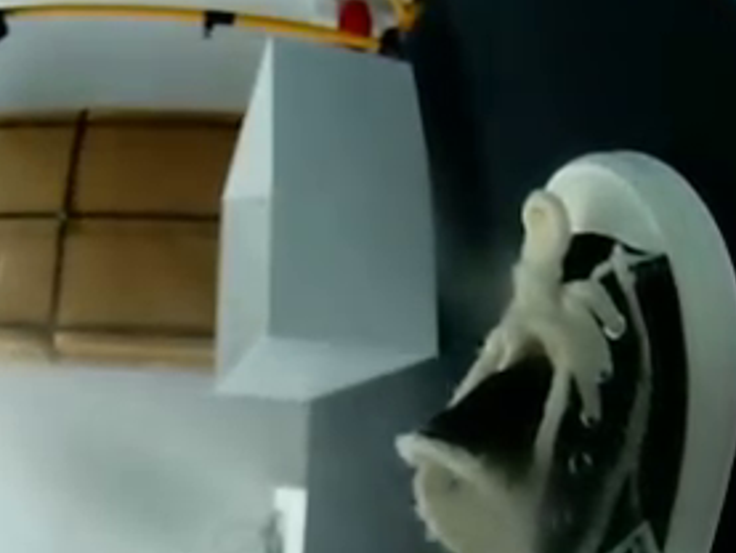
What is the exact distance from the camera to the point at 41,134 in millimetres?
1547

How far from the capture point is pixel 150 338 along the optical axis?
1.428m

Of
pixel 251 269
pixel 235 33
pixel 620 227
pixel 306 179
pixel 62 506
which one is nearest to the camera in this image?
pixel 620 227

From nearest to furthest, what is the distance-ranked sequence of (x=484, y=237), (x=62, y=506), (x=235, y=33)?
(x=484, y=237)
(x=62, y=506)
(x=235, y=33)

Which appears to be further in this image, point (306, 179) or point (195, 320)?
point (195, 320)

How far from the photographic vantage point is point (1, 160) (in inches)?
58.03

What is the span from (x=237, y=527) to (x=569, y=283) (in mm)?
1495

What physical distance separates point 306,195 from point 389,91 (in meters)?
0.150

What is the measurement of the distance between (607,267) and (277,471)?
149.3 cm

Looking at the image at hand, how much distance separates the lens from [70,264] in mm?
1427

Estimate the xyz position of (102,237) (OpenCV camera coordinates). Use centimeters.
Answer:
(-74.0, -13.2, 148.0)

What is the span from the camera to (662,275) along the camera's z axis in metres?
0.195

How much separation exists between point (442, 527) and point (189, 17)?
1483mm

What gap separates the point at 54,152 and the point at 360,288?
4.905 feet

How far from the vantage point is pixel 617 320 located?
196mm

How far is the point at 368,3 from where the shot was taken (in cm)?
220.7

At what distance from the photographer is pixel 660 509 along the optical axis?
17.4cm

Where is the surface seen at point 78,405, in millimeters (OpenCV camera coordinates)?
(-809, 348, 1404)

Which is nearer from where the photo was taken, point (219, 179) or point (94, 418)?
point (94, 418)

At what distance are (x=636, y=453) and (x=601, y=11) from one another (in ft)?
0.788

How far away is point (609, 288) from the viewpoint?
0.200 m

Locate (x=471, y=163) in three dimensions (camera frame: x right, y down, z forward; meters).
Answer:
(0.083, -0.089, 0.430)

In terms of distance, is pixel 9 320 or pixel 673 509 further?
pixel 9 320
